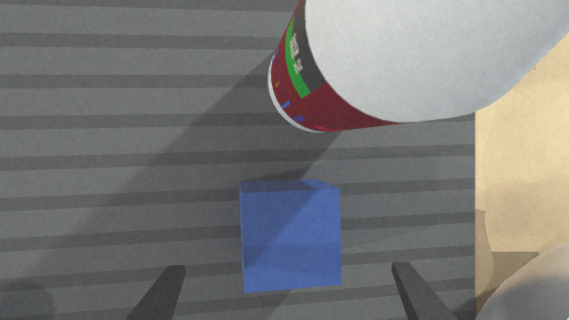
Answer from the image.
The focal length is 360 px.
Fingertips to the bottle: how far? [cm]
The bottle is 9.4 cm away.
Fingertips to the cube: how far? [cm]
The cube is 1.7 cm away.
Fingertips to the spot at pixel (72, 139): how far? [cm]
The spot at pixel (72, 139) is 12.4 cm away.
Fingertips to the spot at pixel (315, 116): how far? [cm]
The spot at pixel (315, 116) is 5.9 cm away.
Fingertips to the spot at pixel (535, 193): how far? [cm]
The spot at pixel (535, 193) is 17.2 cm away.
